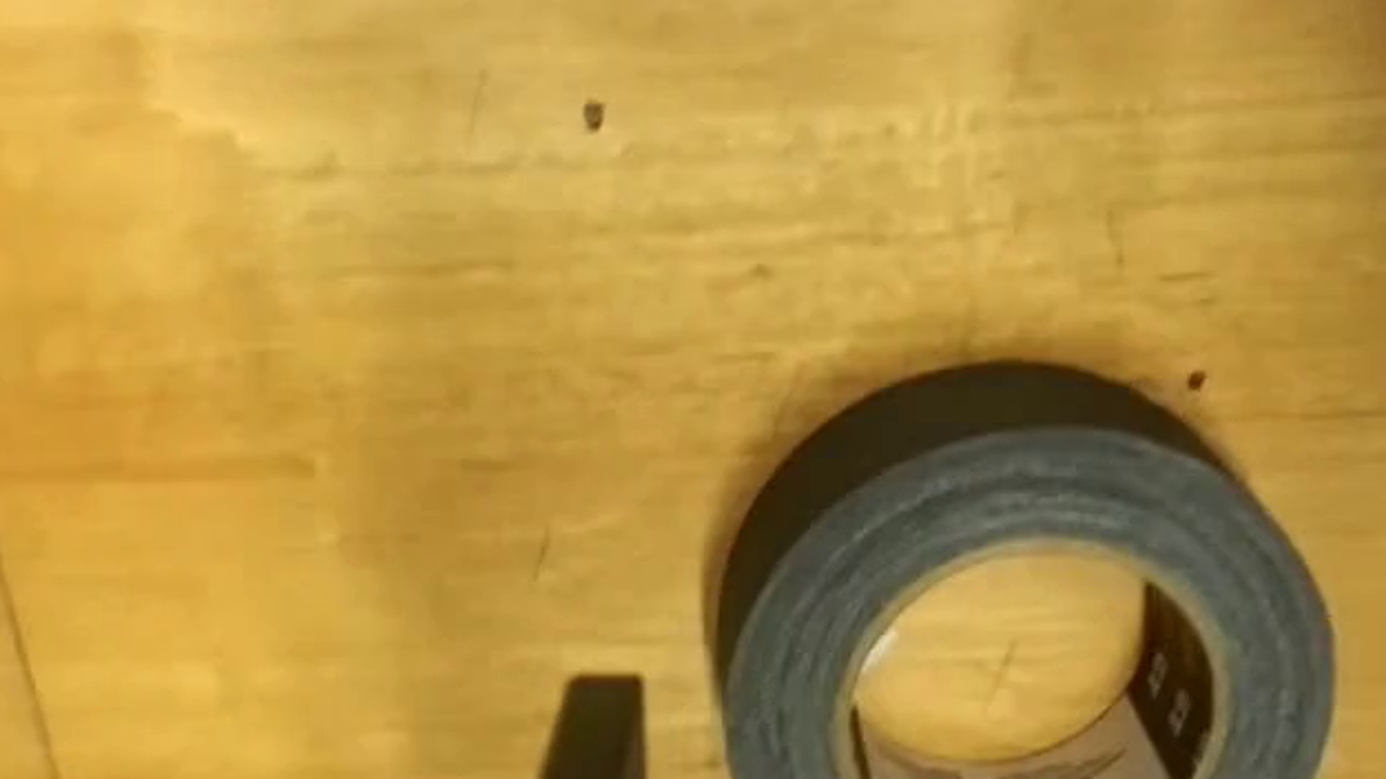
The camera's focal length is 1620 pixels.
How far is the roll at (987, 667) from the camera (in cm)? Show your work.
Actual size ≈ 12.3 cm
Endpoints: (722, 700), (1326, 627)
Apparent size = √((1326 - 722)² + (700 - 627)²) = 608 px
Depth = focal length · actual size / apparent size = 1620 · 12.3 / 608 = 32.8 cm
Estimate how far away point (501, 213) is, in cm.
33.9
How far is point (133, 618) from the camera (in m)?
0.37
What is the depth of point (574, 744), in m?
0.14
